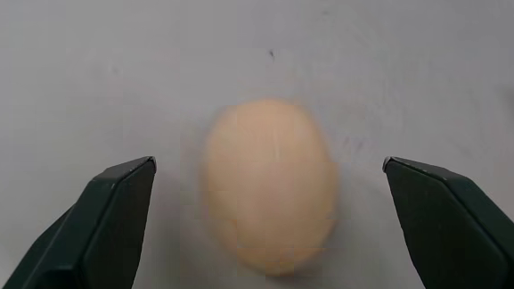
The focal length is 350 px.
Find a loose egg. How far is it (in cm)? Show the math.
Position in the image: (271, 185)
Edges: (249, 101), (292, 272)
Apparent span = √((292 - 249)² + (272 - 101)²) = 176 px
Actual span ≈ 4.9 cm
Distance from the camera = focal length · actual span / apparent span = 350 · 4.9 / 176 = 9.7 cm
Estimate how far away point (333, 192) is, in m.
0.097
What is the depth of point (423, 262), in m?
0.081
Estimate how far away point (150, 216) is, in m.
0.101
